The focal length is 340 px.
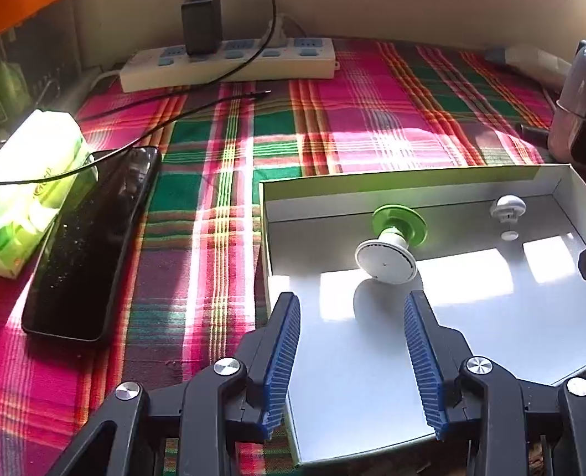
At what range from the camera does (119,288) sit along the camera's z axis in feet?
0.632

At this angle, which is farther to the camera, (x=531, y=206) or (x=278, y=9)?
(x=278, y=9)

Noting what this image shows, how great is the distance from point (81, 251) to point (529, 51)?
589mm

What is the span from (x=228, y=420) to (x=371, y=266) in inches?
5.03

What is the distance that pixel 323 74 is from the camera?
1.126ft

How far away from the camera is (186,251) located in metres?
0.208

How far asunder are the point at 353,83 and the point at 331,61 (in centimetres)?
3.5

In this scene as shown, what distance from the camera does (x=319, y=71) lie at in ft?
1.119

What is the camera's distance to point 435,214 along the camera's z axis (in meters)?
0.219

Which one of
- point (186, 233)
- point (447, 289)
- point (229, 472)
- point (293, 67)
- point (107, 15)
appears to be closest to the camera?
point (229, 472)

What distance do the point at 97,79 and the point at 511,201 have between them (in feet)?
1.658

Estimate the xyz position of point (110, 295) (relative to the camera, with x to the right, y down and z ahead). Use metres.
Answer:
(-0.107, 0.034, 0.176)

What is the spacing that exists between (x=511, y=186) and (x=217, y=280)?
0.218 meters

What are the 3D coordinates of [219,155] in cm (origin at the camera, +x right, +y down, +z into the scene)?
(-6.1, -6.5, 26.6)

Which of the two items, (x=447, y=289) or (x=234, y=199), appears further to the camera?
(x=234, y=199)

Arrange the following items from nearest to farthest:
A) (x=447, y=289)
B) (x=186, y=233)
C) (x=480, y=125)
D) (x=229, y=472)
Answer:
(x=229, y=472), (x=447, y=289), (x=186, y=233), (x=480, y=125)

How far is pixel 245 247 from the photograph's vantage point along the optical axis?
0.686ft

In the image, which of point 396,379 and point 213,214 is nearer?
point 396,379

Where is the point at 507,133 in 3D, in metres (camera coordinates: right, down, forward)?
(0.220, -0.108, 0.291)

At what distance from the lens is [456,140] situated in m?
0.277

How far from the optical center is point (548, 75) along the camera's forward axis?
13.71 inches

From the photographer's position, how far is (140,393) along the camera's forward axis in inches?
2.85

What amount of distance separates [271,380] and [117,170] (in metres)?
0.231
